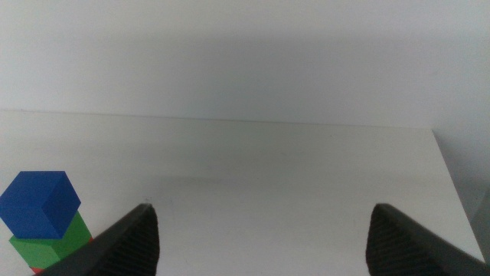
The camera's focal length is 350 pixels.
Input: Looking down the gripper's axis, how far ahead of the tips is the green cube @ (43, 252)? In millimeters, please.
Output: 207 millimeters
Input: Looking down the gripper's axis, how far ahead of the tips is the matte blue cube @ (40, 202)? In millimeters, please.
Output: 193 millimeters
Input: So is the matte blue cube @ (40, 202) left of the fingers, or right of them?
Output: left
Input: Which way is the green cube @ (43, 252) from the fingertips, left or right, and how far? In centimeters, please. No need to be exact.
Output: 22 centimeters left
